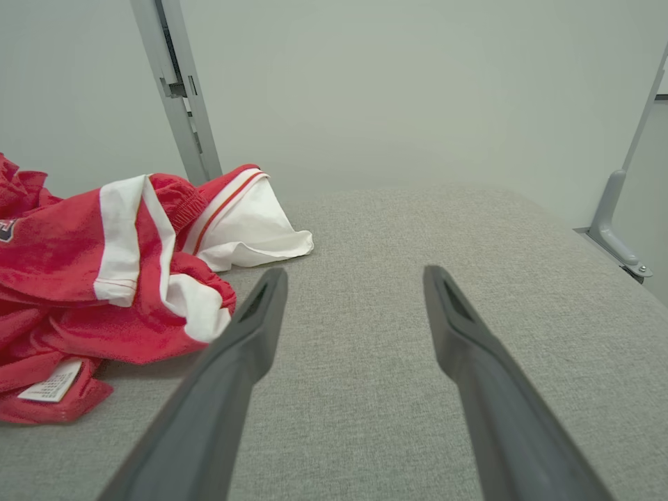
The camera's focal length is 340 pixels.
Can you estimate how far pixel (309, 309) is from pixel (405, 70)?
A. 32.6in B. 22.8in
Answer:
B
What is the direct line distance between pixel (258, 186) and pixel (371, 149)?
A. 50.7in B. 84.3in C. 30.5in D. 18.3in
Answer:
D
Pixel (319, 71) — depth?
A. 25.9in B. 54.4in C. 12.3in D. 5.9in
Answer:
A
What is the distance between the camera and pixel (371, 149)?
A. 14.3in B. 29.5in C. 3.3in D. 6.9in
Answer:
B
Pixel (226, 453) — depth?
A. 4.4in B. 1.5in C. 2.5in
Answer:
C
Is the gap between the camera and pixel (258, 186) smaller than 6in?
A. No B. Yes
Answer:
A
